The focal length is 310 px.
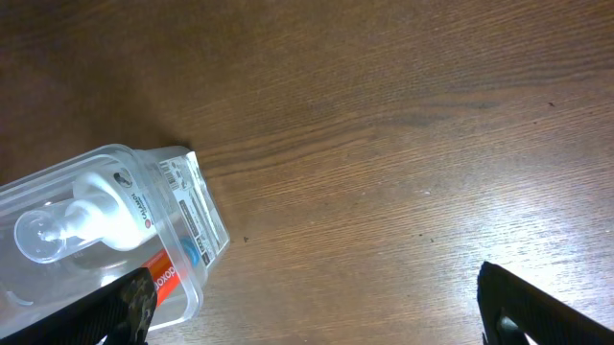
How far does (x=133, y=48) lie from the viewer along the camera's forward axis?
28.3 cm

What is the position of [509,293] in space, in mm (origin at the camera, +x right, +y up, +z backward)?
(50, -30, -75)

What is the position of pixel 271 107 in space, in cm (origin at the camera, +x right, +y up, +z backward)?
(-3.0, 5.7, -27.8)

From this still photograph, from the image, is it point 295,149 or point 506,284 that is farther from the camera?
point 295,149

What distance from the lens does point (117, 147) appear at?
0.648ft

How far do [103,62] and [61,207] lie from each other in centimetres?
16.9

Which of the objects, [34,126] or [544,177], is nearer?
[544,177]

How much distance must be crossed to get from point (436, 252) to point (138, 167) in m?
0.256

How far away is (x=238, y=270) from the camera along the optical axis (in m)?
0.316

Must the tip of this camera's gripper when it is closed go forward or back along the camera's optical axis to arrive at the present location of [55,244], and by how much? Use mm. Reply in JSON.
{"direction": "forward", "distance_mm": 73}

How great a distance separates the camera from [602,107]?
24.5 centimetres

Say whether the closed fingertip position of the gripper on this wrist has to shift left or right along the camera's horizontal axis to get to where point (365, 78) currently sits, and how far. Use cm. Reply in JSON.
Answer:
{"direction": "right", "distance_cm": 5.2}

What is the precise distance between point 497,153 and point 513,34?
0.310ft

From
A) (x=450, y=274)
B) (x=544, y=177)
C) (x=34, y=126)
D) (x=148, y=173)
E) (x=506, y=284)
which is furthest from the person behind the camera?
(x=34, y=126)

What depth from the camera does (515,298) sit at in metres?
0.073

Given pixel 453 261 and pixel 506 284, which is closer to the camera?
pixel 506 284

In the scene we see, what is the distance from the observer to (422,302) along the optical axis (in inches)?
11.71

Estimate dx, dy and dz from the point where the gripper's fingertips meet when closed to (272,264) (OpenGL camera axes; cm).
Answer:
(-3.1, -5.8, -21.5)

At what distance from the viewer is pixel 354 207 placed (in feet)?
0.941

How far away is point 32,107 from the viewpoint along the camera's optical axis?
1.009 ft

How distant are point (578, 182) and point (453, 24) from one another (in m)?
0.169

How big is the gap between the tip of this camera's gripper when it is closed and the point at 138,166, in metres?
0.154

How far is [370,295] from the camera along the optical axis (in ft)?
0.994

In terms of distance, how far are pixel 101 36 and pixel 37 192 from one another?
0.155 metres

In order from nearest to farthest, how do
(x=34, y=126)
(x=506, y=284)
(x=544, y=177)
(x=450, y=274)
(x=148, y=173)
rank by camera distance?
(x=506, y=284) → (x=148, y=173) → (x=544, y=177) → (x=450, y=274) → (x=34, y=126)

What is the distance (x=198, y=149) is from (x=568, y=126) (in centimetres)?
31.9

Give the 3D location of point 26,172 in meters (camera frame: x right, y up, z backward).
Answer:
(-0.292, -0.002, -0.324)
